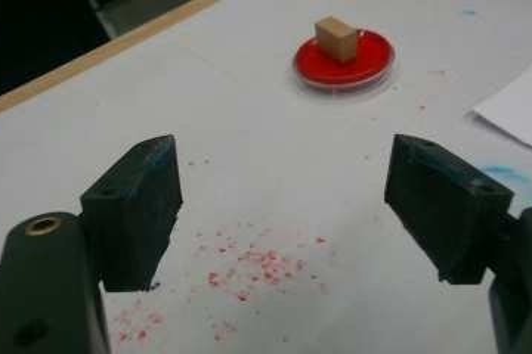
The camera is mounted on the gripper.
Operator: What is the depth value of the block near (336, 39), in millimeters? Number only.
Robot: 234
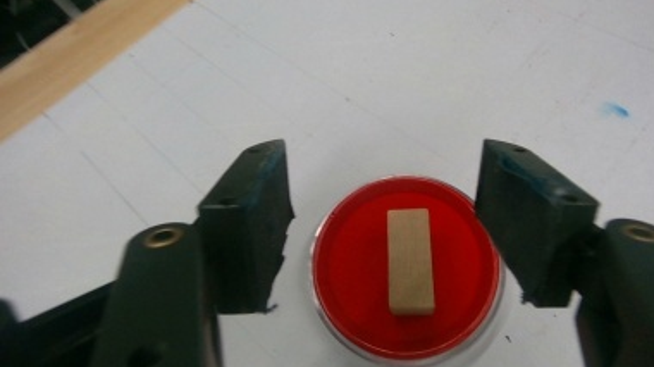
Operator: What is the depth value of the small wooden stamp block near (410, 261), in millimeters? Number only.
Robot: 128
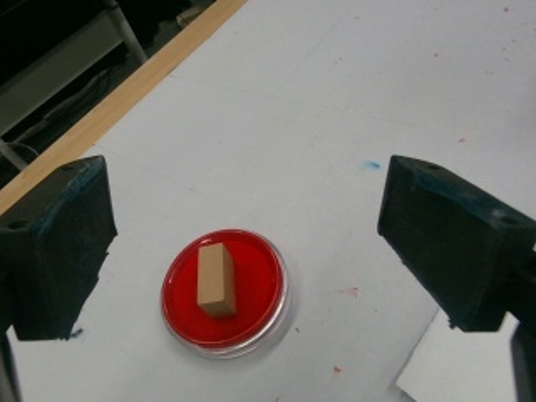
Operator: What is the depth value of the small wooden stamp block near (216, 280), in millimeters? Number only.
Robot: 194
